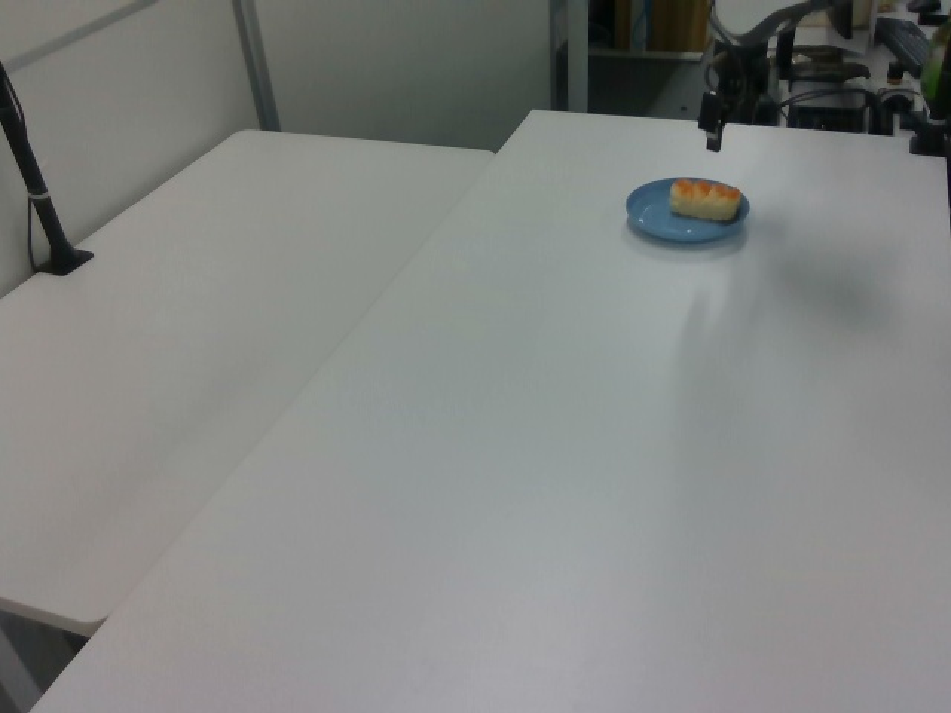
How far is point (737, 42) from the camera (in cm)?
115.6
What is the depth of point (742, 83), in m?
1.344
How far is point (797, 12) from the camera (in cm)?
106.8
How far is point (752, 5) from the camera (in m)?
1.099
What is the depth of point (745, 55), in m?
1.284
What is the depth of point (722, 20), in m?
1.139
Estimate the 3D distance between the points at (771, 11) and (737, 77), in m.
0.222
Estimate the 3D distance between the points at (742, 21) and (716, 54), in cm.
19.3
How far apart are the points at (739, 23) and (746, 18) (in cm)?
1.2
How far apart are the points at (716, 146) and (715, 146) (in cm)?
0.3
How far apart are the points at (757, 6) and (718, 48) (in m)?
0.205
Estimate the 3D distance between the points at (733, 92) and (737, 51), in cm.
6.8
